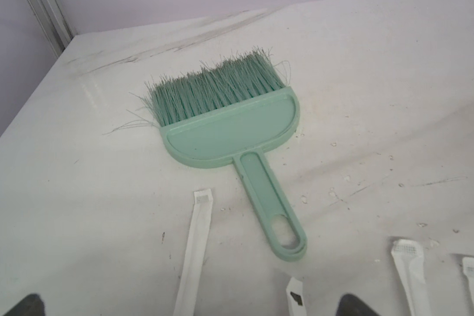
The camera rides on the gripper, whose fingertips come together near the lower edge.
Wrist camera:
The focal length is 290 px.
The brush seen at (228, 123) lies to the gripper's right.
The approach-axis offset between the TCP and the brush seen at (228, 123) is 6 inches.
